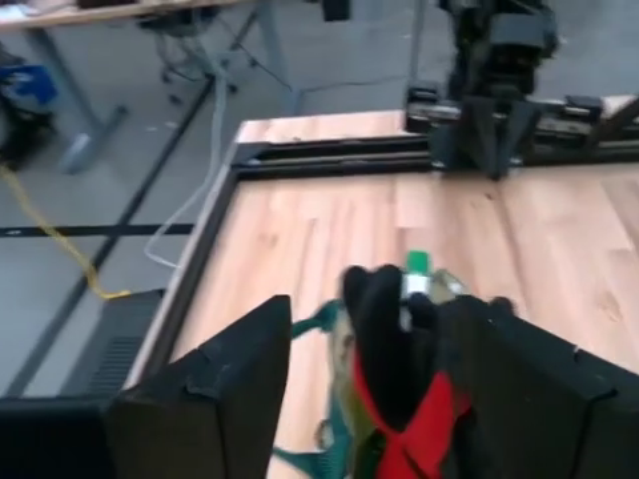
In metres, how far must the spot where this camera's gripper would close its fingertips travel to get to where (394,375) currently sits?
0.10

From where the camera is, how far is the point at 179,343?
1.618 ft

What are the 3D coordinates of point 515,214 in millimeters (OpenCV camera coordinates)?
(256, -32, 550)

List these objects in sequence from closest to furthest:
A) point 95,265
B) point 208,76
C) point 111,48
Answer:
point 95,265 → point 208,76 → point 111,48

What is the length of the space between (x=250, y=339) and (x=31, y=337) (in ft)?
6.46

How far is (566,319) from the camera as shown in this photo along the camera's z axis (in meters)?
0.44

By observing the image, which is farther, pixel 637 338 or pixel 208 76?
pixel 208 76

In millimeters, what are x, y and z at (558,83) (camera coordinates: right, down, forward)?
(1340, -877, 2356)

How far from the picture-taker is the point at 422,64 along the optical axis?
105.01 inches

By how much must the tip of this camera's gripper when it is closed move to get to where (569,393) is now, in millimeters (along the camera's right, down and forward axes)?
(21, 2, -49)

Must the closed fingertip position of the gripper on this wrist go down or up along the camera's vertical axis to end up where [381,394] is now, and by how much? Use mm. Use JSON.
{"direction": "down", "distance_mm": 51}

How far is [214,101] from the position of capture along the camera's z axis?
2.82 m

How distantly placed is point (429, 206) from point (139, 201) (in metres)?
1.94

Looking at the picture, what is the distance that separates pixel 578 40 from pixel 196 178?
2.52m

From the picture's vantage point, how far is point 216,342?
80 mm

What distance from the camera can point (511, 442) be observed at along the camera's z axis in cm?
7.7

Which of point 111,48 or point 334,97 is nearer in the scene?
point 334,97

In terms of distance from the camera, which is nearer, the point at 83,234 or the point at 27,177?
the point at 83,234

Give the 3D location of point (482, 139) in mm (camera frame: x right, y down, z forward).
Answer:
(146, -90, 381)

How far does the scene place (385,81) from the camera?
2.62m

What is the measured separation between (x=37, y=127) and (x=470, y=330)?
333.0 centimetres

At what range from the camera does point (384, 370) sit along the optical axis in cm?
19.3

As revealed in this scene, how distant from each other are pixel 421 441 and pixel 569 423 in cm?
14.0

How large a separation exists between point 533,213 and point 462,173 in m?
0.12

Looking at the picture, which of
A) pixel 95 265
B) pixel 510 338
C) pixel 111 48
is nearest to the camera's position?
pixel 510 338

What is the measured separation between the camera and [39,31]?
2319 mm

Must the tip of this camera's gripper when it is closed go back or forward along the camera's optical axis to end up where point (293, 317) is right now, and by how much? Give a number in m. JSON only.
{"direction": "forward", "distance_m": 0.385}
